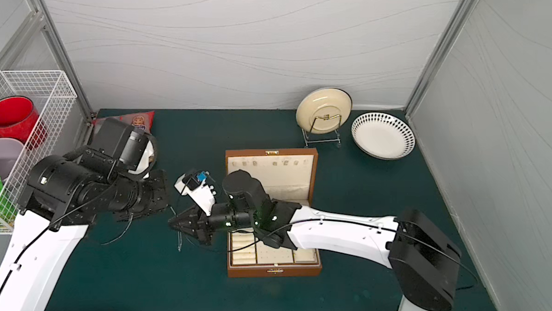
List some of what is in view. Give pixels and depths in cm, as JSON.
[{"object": "brown wooden jewelry box", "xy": [296, 172], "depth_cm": 88.9}, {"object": "red candy bag", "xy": [144, 121], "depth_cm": 114.2}, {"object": "wire plate stand", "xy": [324, 129], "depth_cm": 108.4}, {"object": "red enamel mug", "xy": [16, 116], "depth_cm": 66.4}, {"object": "cream plate on stand", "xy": [325, 110], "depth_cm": 103.2}]
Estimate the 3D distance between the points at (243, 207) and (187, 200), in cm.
11.8
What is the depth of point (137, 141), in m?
0.467
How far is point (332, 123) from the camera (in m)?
1.065
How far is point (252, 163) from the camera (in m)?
0.871
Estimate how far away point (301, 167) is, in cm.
87.6
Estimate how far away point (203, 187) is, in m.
0.670
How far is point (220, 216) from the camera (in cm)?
67.5
